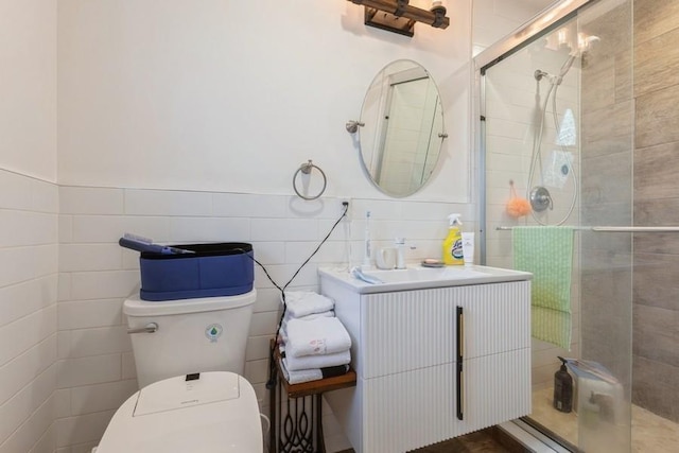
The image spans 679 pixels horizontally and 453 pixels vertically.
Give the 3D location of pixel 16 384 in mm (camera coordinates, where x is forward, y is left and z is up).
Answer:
(803, 860, -421)

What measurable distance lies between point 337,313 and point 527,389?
0.79 metres

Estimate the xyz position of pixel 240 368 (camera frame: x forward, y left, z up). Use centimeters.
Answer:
(99, 33, -47)

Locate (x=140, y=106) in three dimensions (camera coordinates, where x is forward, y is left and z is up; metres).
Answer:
(1.08, 0.71, 0.43)

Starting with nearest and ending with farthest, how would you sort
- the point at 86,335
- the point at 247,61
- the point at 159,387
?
the point at 159,387 < the point at 86,335 < the point at 247,61

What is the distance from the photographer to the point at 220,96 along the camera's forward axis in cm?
117

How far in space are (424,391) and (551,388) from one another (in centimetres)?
91

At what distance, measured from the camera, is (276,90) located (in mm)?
1236

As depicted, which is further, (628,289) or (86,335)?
(628,289)

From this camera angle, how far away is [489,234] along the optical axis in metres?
1.60

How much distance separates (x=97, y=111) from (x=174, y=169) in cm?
30

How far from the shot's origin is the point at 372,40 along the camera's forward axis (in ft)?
4.61

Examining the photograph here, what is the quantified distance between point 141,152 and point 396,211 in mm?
1053

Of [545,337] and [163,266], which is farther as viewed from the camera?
[545,337]

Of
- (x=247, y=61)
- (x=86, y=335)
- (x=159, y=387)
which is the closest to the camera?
(x=159, y=387)

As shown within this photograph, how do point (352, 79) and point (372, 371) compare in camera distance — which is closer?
point (372, 371)

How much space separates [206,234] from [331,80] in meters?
0.84

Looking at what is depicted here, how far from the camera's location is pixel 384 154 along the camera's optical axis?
4.64 feet

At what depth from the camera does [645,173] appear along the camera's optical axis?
62.8 inches

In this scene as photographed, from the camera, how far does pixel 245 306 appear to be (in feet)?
3.18

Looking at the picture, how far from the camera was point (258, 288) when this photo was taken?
1.20 meters

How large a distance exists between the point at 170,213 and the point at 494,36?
73.9 inches

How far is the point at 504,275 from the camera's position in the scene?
1111 millimetres
